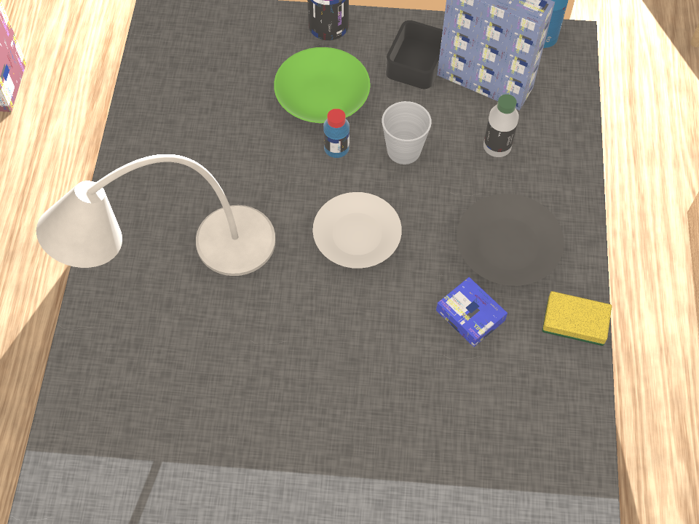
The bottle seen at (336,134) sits 5.6 ft from the camera.
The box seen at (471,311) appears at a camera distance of 5.2 ft.
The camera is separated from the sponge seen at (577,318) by 5.2 ft.
